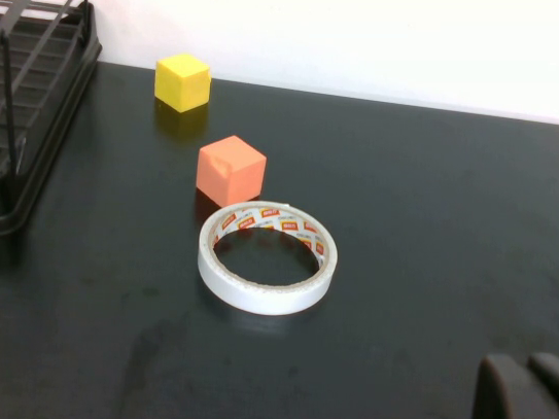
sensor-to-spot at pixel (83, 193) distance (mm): 448
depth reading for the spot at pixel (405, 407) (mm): 351
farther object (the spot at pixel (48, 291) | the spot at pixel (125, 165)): spot at pixel (125, 165)
